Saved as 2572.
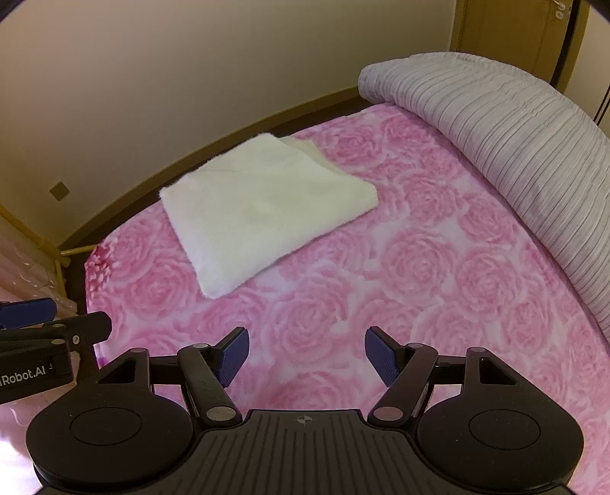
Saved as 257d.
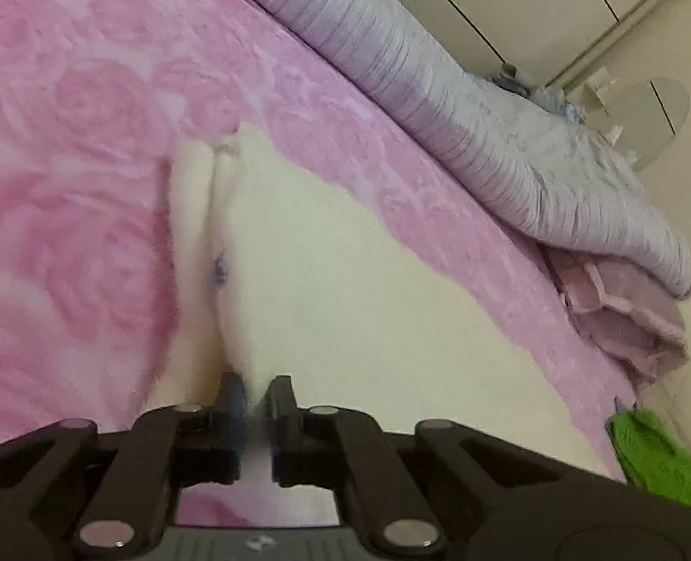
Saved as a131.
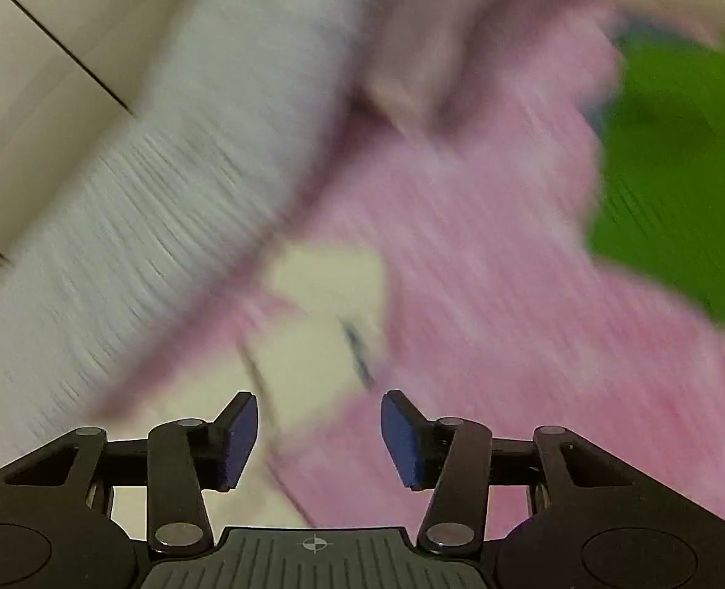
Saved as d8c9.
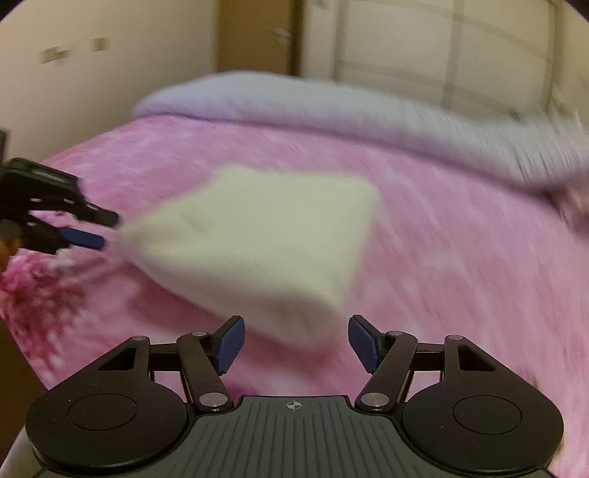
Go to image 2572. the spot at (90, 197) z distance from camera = 114.7 centimeters
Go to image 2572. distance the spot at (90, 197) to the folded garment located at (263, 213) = 128.3 centimeters
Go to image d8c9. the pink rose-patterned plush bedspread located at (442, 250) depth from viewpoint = 33.4 centimeters
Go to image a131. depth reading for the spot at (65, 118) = 140.4 centimeters
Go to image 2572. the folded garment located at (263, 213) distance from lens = 46.6 centimeters
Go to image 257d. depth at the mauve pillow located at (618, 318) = 103.8 centimeters
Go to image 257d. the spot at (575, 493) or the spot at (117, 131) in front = The spot at (575, 493)
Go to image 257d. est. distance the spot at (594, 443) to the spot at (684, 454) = 32.8 centimeters
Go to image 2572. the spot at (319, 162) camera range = 51.0 centimeters
